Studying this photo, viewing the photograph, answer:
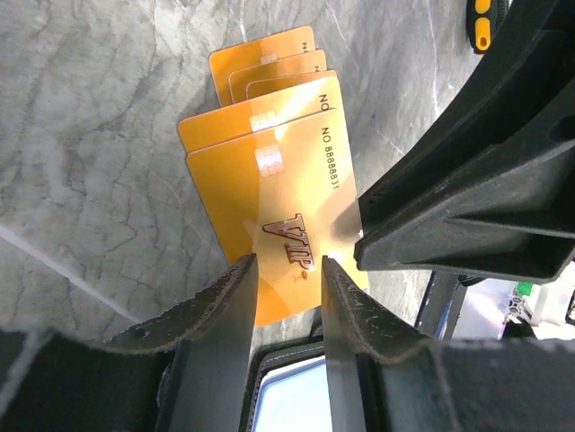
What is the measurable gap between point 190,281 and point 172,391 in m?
0.086

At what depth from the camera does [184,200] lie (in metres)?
0.130

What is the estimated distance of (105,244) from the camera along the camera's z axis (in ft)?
0.372

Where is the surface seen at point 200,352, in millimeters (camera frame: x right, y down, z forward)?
(-15, 24, 70)

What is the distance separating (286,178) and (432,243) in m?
0.060

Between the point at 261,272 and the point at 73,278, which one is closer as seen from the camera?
the point at 73,278

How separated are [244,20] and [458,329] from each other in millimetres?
440

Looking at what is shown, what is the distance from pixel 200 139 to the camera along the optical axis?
12.6 centimetres

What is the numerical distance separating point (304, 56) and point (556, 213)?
4.48 inches

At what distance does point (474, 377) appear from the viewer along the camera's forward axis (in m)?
0.031

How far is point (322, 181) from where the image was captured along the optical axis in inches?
5.79

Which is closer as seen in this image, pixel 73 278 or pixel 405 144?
pixel 73 278

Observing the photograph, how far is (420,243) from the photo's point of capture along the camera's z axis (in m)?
0.141

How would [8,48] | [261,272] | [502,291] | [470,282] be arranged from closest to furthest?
[8,48], [261,272], [470,282], [502,291]

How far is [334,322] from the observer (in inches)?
3.65

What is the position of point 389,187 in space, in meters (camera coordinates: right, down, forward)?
(0.041, -0.011, 0.154)

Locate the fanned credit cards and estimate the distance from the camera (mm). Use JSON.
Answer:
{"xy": [270, 67], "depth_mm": 144}

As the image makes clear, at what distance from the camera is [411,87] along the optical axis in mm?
233
